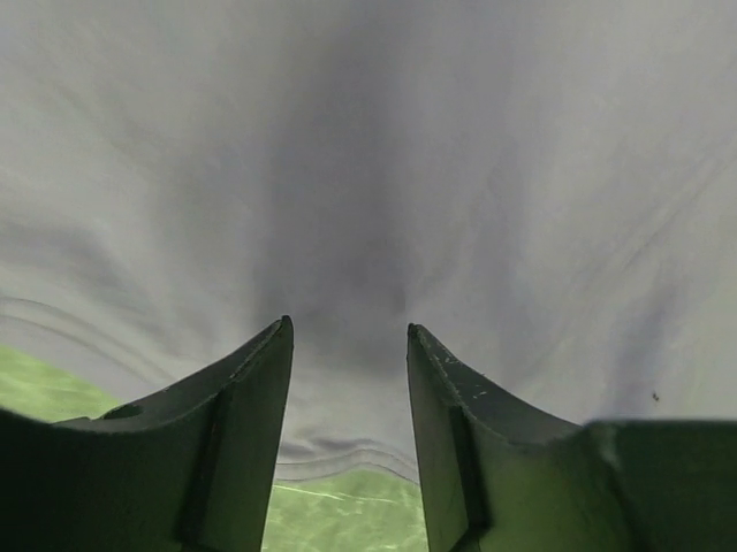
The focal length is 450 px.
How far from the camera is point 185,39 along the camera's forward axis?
0.405ft

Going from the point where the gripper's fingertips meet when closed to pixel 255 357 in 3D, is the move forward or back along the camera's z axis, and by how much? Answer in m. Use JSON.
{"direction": "back", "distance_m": 0.041}

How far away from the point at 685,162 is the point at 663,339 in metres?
0.075

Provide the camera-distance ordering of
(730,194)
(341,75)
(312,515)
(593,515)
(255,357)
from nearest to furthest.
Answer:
(593,515) < (255,357) < (341,75) < (730,194) < (312,515)

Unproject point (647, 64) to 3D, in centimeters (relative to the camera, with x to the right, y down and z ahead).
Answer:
(8.8, -6.7, 13.9)

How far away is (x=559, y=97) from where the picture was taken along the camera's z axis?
0.461ft

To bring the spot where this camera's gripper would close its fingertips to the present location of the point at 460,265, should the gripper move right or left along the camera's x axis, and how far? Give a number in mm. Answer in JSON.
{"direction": "right", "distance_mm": 39}

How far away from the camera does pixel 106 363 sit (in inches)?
6.49

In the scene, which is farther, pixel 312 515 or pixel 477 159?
pixel 312 515

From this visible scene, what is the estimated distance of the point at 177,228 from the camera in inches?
5.75

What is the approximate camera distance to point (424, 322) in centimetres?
17.1

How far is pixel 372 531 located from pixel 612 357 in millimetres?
141

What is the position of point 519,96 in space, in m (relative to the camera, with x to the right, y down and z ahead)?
(0.048, -0.057, 0.139)

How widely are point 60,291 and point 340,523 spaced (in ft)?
0.525

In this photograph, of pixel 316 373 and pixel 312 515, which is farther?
pixel 312 515

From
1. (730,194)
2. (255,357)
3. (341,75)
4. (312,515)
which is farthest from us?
(312,515)

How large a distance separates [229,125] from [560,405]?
174 millimetres

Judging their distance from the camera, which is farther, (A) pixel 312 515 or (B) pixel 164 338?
(A) pixel 312 515

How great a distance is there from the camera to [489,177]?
149 millimetres

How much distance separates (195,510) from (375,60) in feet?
0.396

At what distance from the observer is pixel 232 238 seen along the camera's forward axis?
0.490 feet

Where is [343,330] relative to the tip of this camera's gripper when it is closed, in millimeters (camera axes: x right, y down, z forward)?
(-3, 2, 20)

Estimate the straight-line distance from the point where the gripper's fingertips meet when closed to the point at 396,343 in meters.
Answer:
0.031

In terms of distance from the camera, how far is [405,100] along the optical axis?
0.136m

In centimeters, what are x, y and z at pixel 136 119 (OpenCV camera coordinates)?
(-6.7, -4.7, 13.1)

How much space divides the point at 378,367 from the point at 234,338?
0.184 feet

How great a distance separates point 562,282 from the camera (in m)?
0.170
